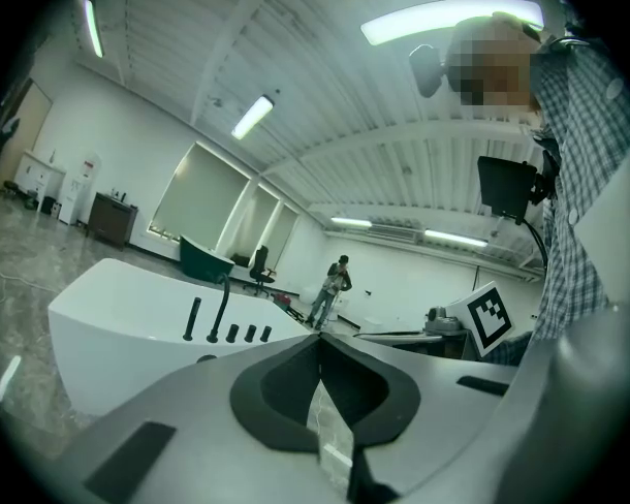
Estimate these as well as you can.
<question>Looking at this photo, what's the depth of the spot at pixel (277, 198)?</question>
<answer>4.75 m</answer>
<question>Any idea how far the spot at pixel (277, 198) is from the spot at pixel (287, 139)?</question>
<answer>2.25 m</answer>
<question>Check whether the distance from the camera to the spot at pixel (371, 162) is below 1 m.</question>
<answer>no</answer>
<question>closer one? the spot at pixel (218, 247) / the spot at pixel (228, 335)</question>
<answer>the spot at pixel (228, 335)</answer>
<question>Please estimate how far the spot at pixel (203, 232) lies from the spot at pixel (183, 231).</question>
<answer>0.52 m</answer>
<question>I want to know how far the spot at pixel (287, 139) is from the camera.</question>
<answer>2.65 m</answer>
